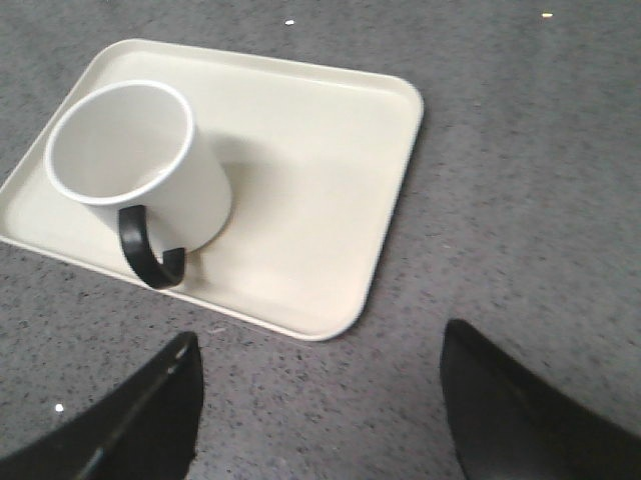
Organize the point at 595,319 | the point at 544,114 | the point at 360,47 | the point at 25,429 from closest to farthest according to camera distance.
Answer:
the point at 595,319 → the point at 25,429 → the point at 544,114 → the point at 360,47

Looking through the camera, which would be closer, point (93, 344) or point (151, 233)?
point (151, 233)

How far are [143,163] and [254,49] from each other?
163mm

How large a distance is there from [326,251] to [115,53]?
0.297 metres

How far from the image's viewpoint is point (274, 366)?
0.307 m

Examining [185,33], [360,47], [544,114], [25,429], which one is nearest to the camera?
[25,429]

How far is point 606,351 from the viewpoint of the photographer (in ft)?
0.929

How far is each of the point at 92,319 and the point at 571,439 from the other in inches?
13.23

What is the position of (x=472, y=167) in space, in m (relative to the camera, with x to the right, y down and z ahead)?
(0.111, -0.044, 0.356)

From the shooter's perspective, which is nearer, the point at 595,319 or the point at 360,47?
the point at 595,319

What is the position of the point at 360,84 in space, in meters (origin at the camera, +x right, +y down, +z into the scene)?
(0.035, -0.118, 0.405)

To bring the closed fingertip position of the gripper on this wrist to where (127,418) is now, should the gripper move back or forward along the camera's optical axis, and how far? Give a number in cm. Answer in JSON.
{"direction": "back", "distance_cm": 3.9}

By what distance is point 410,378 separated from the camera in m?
0.292

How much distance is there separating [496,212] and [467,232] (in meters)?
0.025

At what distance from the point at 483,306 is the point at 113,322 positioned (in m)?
0.245

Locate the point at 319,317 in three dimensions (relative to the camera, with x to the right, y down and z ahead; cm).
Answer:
(0.2, 5.7, 31.5)

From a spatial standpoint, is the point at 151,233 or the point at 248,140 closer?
the point at 151,233

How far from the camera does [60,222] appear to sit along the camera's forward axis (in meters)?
0.388

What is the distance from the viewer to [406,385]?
290mm

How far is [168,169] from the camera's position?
0.279 m

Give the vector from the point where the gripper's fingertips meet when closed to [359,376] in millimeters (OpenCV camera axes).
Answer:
(22, 57, 180)

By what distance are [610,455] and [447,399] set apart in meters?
0.050

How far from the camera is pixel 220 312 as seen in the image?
330mm

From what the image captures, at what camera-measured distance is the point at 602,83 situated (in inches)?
14.78

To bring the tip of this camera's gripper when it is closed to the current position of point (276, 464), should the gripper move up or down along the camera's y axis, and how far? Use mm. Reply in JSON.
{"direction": "down", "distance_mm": 101}

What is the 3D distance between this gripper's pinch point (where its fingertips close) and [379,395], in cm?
18.8

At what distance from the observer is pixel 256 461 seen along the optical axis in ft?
0.927
